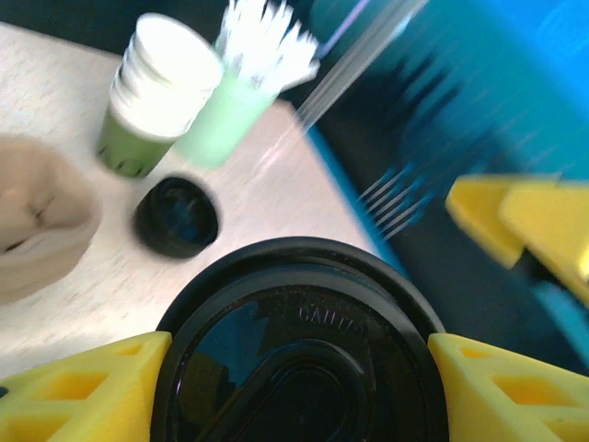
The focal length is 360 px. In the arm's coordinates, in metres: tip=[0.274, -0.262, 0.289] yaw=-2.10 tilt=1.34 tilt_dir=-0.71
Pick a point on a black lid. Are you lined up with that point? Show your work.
Black lid: at (299, 350)
Spot straight below the gripper: (299, 352)
Error right in the image ≈ -0.006 m
Error up in the image ≈ -0.004 m
Image right, in the arm's axes = (cos(yaw), sin(yaw)) = (cos(-2.10), sin(-2.10)) = (-0.505, -0.863)
Image up, in the arm's axes = (-sin(yaw), cos(yaw)) = (0.863, -0.505)
Move = error right * image right + error up * image up = -0.006 * (-0.505, -0.863) + (-0.004) * (0.863, -0.505) = (0.000, 0.007) m
Target = tip + move = (0.274, -0.262) + (0.000, 0.007) = (0.274, -0.255) m
Length of the move = sqrt(0.000^2 + 0.007^2) = 0.007 m
Lined up (within 0.02 m)? 0.007 < 0.02, so yes
